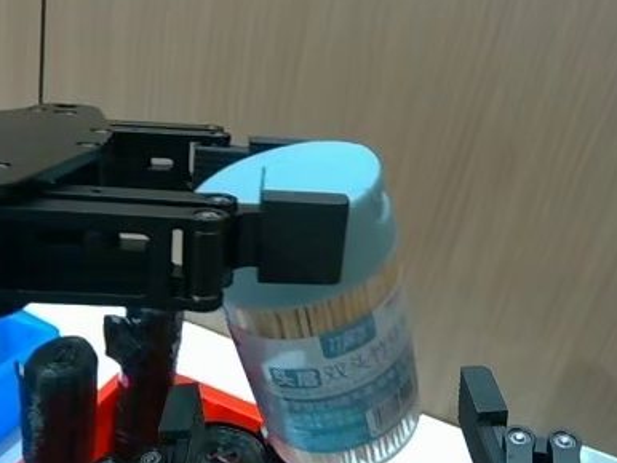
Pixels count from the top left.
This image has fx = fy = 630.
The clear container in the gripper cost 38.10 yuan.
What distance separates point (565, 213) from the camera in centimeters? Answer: About 51cm
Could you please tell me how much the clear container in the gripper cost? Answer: The clear container cost 38.10 yuan.
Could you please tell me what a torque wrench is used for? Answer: A torque wrench is used to tighten a bolt or nut to a set torque.
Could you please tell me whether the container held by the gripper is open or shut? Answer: The container is shut, with its lid on.
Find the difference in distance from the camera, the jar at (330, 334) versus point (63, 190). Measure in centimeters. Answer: About 3cm
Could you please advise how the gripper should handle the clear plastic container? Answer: Grip it firmly but gently so the plastic isn't crushed and the contents don't spill.
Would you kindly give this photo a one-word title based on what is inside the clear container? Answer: Toothpicks
